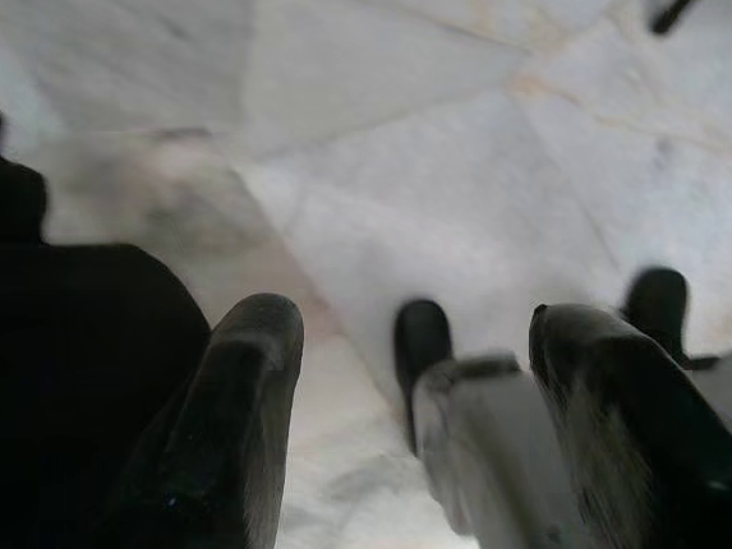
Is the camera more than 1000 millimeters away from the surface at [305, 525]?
No.

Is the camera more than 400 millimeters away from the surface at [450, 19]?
Yes.

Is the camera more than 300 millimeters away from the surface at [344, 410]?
Yes.

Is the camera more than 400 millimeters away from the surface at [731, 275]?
Yes.

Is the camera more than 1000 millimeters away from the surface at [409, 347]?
No.

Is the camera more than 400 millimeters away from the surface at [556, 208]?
Yes.

